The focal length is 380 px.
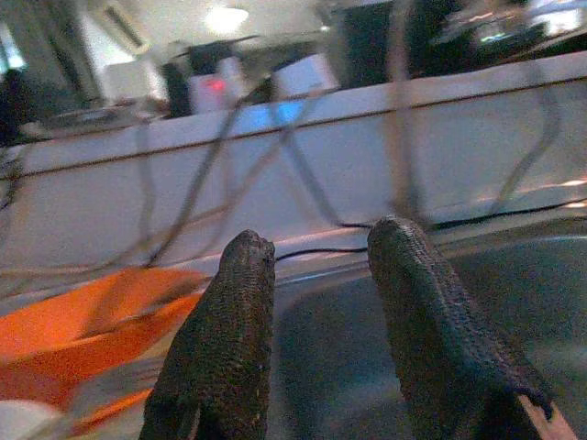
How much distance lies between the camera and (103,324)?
403 mm

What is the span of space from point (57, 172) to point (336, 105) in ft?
1.269

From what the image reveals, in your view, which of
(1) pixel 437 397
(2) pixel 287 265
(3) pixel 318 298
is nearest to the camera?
(1) pixel 437 397

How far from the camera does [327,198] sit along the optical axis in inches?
21.59

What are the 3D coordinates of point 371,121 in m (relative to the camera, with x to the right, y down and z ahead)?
(0.107, -0.145, 0.538)

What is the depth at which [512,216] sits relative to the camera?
22.77 inches

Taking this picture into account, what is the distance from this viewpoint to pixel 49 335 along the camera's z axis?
367 mm

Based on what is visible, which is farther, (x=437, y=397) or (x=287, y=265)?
(x=287, y=265)

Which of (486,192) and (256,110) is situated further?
(486,192)

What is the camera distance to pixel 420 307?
6.9 cm

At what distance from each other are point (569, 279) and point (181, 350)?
0.569 meters

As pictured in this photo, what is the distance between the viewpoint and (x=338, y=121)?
0.531m

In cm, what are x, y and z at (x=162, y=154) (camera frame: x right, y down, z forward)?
(-18.1, -9.1, 50.2)

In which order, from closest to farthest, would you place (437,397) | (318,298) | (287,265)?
(437,397), (318,298), (287,265)

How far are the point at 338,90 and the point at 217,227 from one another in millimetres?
254

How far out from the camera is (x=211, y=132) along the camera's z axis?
49.9 cm

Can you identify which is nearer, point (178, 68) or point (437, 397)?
point (437, 397)

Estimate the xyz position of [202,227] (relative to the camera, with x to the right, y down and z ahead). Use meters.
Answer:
(-0.133, 0.009, 0.527)

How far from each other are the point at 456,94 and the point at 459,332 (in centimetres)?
54.7

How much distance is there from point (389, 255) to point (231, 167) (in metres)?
0.449

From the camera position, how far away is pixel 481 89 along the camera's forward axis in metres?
0.533

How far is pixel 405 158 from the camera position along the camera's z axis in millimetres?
506

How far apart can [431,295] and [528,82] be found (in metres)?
0.611
